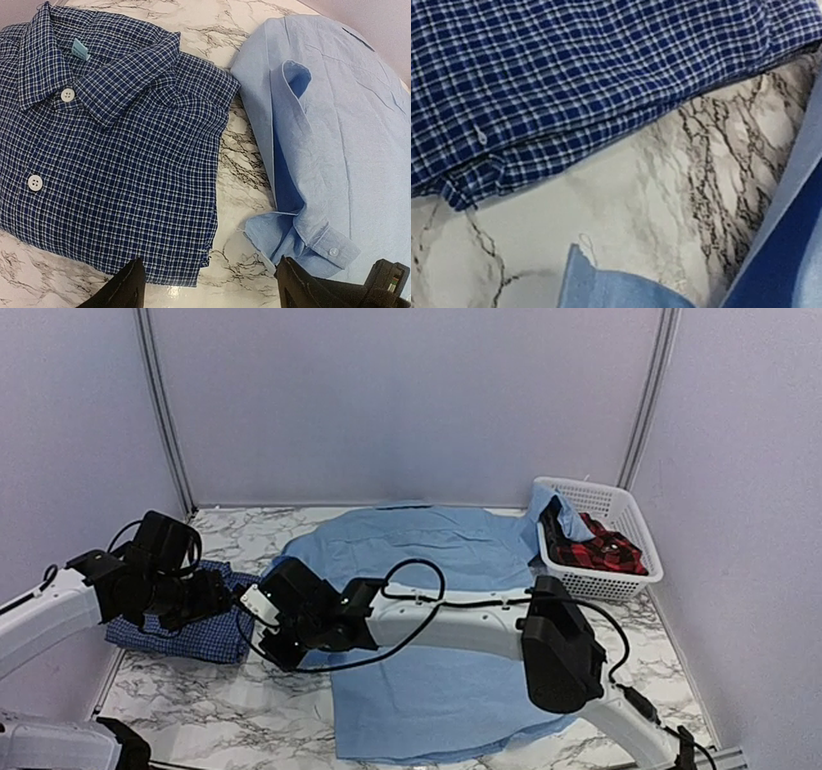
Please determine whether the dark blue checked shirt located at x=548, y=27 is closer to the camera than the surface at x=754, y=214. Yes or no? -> yes
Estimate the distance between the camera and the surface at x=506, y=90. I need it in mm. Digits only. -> 137
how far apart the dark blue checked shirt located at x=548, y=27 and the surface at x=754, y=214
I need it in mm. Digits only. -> 121
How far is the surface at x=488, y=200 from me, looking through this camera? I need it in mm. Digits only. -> 168
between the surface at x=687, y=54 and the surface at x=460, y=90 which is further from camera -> surface at x=687, y=54
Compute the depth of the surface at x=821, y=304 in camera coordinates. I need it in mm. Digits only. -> 124
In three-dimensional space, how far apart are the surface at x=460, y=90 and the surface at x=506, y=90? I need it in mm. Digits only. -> 15
